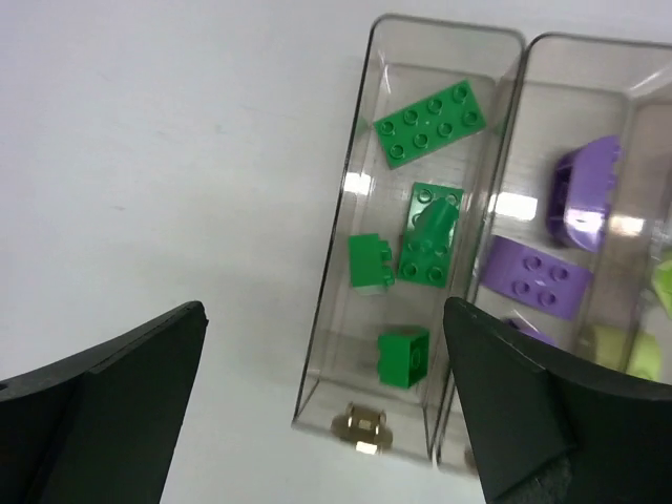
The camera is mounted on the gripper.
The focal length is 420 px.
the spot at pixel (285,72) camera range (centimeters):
29
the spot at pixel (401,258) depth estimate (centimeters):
28
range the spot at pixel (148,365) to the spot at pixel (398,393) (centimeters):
22
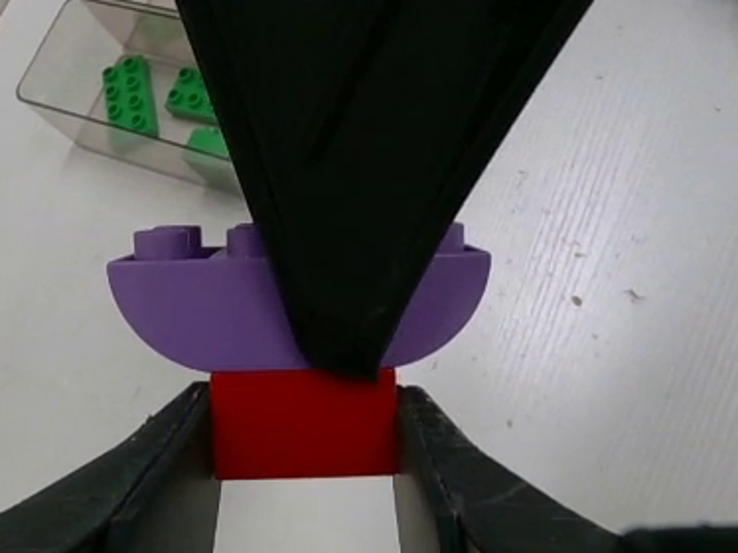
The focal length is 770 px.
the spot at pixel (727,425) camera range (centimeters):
35
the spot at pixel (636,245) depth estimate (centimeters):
40
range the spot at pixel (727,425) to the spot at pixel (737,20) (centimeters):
22
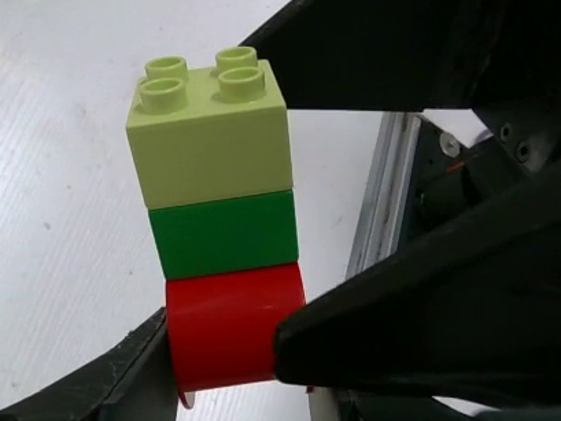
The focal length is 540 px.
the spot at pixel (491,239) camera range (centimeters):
7
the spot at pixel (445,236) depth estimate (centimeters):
7
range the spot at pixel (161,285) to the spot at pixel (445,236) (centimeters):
34
